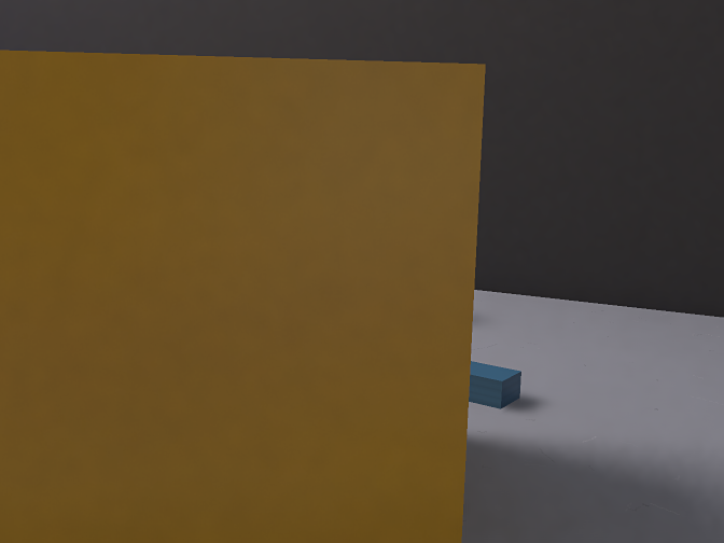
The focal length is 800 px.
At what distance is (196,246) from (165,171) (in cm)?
2.0

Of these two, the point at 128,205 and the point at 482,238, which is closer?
the point at 128,205

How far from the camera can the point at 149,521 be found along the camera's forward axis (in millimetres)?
219

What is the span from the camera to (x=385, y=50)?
2.778 ft

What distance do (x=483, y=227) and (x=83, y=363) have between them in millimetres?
649

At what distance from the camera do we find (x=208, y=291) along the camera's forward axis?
0.685 ft

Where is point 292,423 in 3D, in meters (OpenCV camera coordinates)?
(-0.019, 0.041, 0.215)

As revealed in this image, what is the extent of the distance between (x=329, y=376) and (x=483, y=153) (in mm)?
634

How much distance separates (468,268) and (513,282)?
624 millimetres

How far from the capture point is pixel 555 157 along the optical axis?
2.569 ft

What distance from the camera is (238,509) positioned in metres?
0.219

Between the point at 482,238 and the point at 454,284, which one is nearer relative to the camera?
the point at 454,284

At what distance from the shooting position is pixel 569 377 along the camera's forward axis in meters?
0.522

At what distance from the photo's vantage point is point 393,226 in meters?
0.206

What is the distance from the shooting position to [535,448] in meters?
0.400

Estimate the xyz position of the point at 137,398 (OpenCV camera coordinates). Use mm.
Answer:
(-60, 34, 214)

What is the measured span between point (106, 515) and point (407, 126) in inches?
5.21

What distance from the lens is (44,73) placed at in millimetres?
199

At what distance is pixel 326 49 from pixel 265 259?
711 mm

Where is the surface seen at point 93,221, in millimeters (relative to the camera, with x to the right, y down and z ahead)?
(-69, -13, 206)
